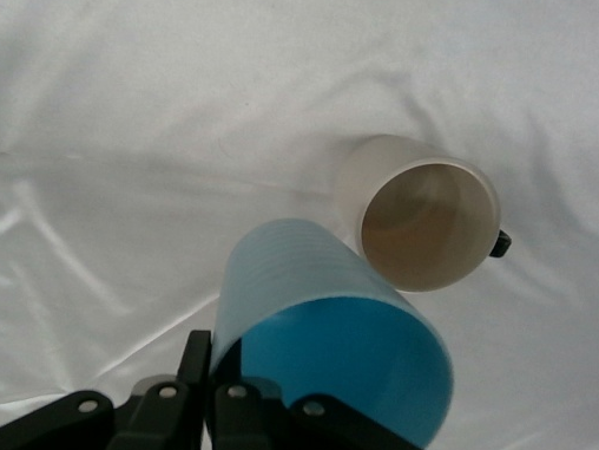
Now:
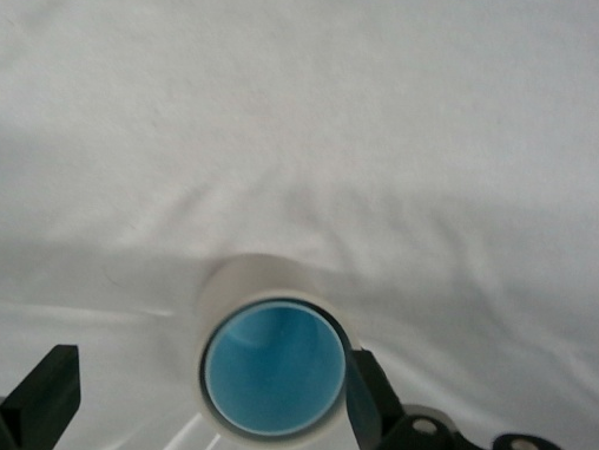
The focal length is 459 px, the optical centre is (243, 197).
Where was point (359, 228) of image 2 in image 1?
[452, 115]
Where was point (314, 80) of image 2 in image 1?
out of view
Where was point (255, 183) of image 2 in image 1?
[361, 68]
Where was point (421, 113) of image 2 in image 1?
[528, 5]
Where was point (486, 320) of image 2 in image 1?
[557, 208]
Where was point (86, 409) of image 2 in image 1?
[197, 262]
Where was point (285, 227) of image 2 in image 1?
[385, 111]
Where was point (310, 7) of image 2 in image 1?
out of view
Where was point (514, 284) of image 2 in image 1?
[590, 176]
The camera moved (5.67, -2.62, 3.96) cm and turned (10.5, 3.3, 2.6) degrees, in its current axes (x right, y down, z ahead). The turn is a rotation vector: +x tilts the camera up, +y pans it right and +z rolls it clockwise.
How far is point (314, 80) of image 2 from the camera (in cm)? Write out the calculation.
Match in image 1: out of view, so can't triangulate
Depth ~ 30.7 cm
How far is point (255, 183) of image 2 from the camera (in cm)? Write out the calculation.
Match in image 1: (361, 68)
Lens distortion: small
Without the rotation = (361, 68) rotated by (-10.5, -3.3, -2.6) degrees = (326, 152)
Disparity in x = 326 - 255 = 71 px
Pixels from centre = 326 - 243 = 83 px
Depth = (focal length * move right - pixels from centre * move ahead) / disparity = (459 * 5.67 - 83 * 3.96) / 71 = (2602.53 - 328.68) / 71 = 2273.85 / 71 = 32.0 cm
